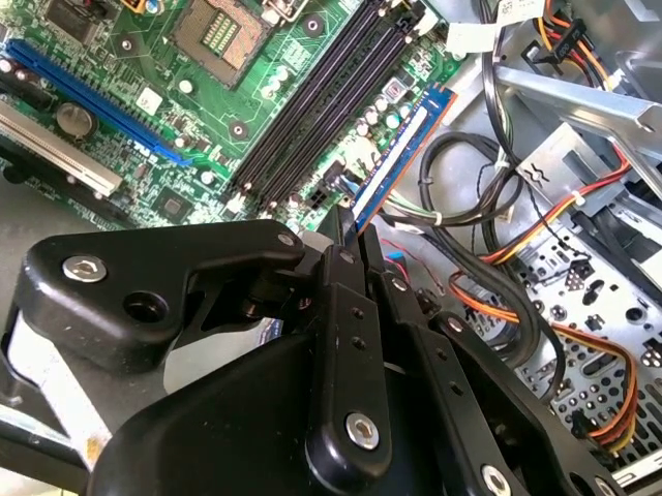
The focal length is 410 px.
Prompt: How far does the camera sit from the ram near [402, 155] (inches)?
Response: Estimated at 6.4 inches.

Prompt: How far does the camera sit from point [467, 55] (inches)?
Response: Estimated at 9.4 inches.

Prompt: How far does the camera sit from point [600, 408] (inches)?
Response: Estimated at 8.5 inches.

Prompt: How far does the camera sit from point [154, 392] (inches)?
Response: Estimated at 2.7 inches.

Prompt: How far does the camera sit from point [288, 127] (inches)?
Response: Estimated at 9.8 inches.

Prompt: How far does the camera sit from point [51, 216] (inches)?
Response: Estimated at 10.6 inches.

